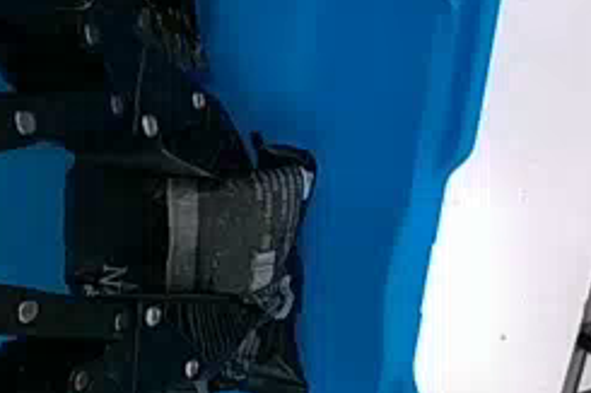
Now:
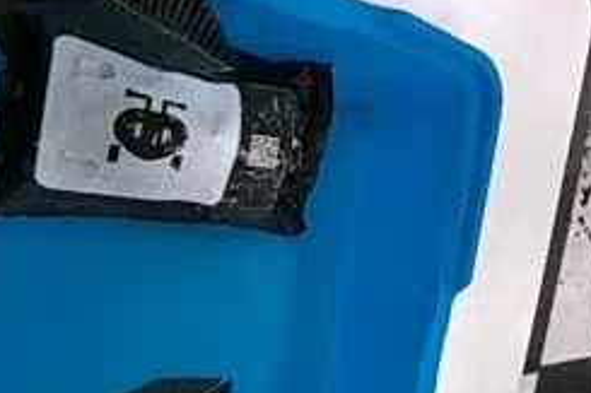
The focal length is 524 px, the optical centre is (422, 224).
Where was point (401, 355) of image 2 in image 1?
[363, 269]
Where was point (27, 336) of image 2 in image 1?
out of view
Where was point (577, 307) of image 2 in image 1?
out of view
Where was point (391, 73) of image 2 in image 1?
out of view
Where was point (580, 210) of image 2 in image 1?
out of view
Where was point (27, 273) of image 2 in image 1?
out of view
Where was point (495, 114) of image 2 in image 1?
out of view
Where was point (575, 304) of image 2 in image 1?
out of view
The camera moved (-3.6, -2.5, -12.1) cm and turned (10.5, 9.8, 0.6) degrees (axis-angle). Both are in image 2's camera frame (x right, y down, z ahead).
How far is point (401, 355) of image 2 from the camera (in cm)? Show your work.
Same point in image 1: (363, 269)
Lens distortion: small
Corrected for the turn = (363, 269) rotated by (-10.5, -9.8, -0.6) degrees = (267, 373)
Parallax in x = 267 − 401 = -134 px
Pixels from centre = 267 − 422 = -155 px
Depth = (focal length × move right − pixels from centre × move ahead) / parallax = (524 × (-3.6) − (-155) × (-12.1)) / (-134) = (-1886.4 − 1875.5) / (-134) = -3761.9 / (-134) = 28.1 cm
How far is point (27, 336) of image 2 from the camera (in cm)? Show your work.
Same point in image 1: out of view, so can't triangulate
Depth ≈ 21.1 cm
